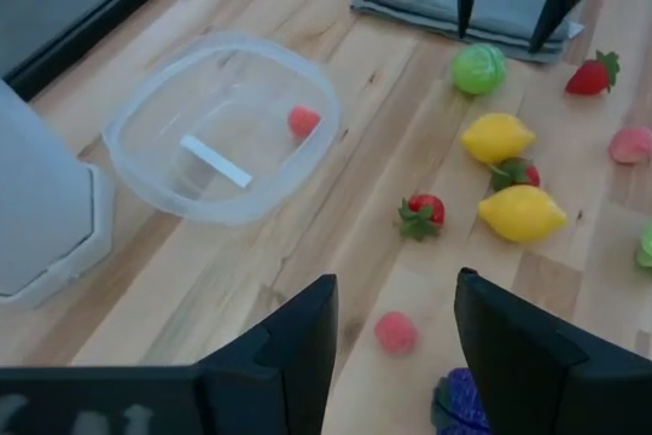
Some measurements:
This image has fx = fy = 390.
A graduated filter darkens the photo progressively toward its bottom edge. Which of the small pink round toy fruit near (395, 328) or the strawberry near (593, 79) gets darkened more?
the small pink round toy fruit
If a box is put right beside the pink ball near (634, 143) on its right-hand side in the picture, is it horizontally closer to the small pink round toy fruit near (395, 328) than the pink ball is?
no
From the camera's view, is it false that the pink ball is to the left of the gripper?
yes
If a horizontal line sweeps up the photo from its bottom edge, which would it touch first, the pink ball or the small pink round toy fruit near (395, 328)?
the small pink round toy fruit
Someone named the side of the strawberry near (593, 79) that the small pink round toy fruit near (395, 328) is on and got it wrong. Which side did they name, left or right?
right
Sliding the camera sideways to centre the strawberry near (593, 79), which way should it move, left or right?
right
